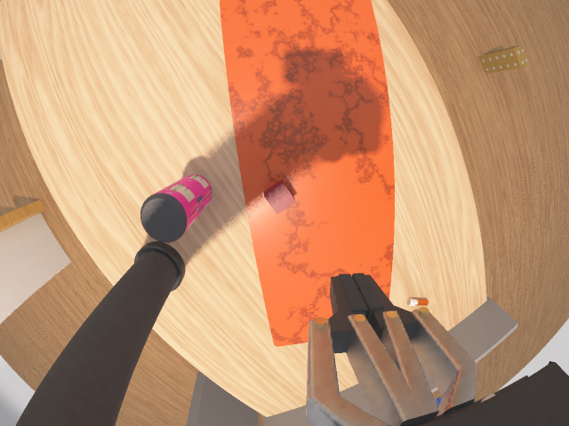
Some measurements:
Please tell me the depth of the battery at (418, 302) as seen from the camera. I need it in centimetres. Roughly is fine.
44 centimetres
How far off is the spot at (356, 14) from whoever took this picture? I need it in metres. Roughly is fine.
0.29 metres
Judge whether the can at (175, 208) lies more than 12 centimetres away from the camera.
Yes
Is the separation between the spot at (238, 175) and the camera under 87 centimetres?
Yes
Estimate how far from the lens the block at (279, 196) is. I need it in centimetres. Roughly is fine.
34 centimetres
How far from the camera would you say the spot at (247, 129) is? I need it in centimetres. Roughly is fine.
34 centimetres
